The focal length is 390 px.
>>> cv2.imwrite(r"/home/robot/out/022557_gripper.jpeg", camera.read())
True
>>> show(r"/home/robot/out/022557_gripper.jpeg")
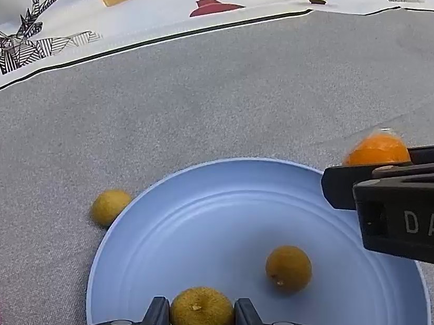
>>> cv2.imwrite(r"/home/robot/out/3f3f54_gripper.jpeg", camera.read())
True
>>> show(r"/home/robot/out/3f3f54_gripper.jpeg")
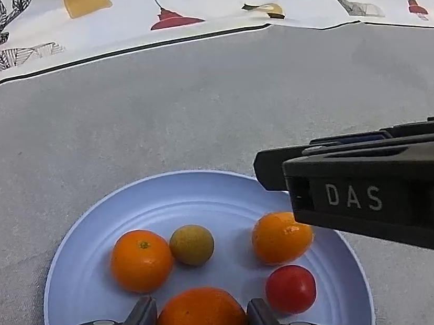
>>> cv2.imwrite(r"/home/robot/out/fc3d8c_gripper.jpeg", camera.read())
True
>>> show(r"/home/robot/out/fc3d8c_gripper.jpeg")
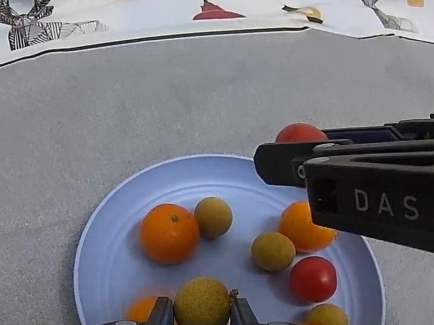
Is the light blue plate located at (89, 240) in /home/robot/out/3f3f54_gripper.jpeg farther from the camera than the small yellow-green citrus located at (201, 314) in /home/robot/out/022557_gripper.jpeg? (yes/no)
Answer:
yes
